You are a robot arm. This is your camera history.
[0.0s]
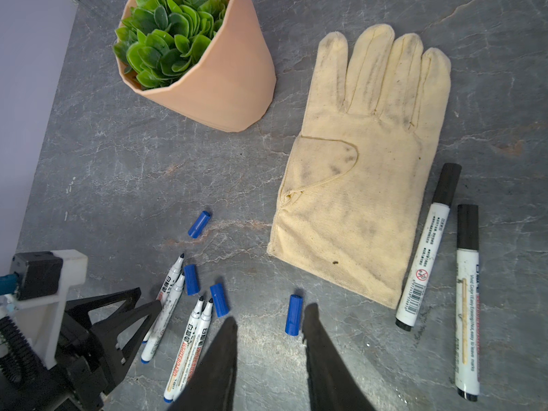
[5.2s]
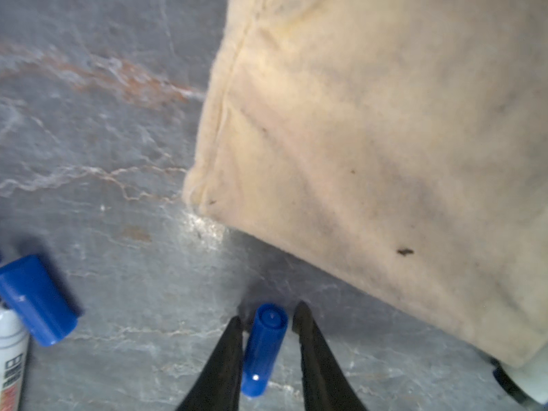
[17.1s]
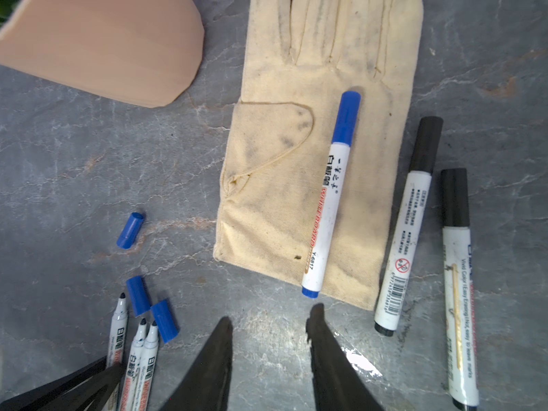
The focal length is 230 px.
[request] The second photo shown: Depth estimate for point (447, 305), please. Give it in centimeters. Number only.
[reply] 8.2
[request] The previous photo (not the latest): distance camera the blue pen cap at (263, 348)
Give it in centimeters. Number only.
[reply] 8.8
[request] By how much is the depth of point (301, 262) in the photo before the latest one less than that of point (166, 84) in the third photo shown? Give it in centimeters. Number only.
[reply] 10.7
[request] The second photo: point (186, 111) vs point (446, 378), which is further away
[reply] point (446, 378)
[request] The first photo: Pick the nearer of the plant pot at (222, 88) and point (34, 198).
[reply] plant pot at (222, 88)
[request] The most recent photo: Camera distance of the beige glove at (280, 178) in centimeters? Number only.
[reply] 18.6
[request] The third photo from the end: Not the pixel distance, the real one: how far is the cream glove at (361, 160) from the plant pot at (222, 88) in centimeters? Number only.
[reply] 14.6
